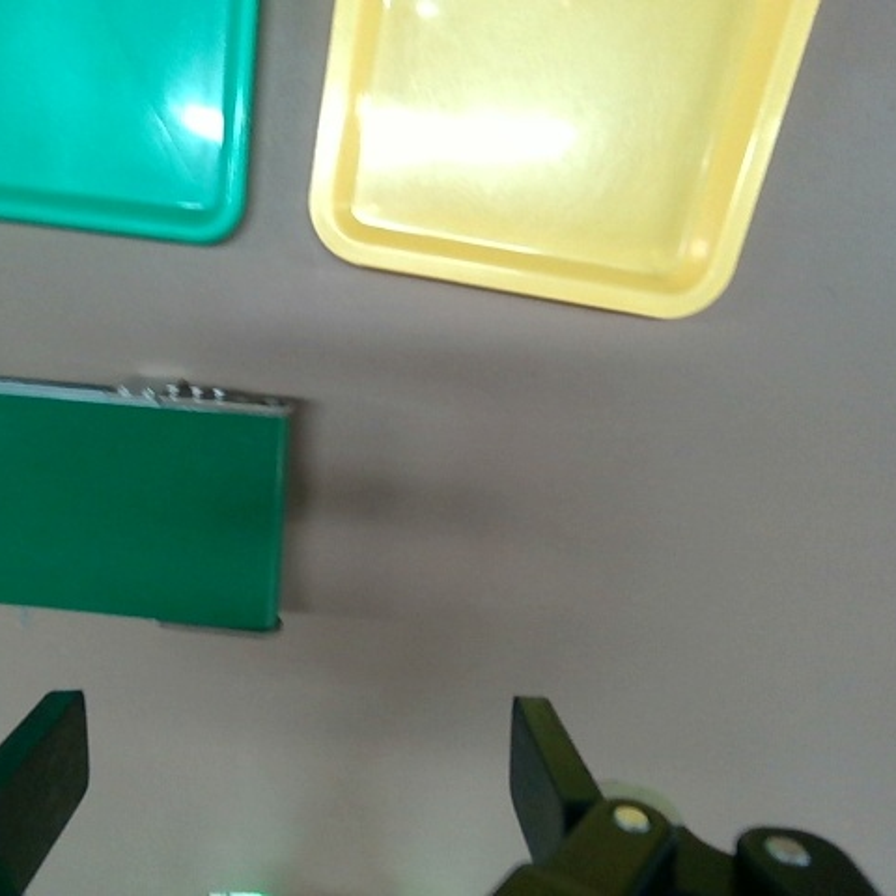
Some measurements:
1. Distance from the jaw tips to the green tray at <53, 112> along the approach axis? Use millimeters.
331 millimeters
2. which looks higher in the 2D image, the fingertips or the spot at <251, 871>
the fingertips
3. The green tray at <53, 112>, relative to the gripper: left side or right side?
left
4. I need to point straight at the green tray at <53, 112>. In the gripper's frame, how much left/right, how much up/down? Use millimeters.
left 180 millimeters and up 242 millimeters
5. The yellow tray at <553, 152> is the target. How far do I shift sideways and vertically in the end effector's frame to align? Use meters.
right 0.140 meters and up 0.213 meters
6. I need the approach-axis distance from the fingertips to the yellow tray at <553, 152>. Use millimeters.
316 millimeters
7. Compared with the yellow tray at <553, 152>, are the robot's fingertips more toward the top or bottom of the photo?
bottom
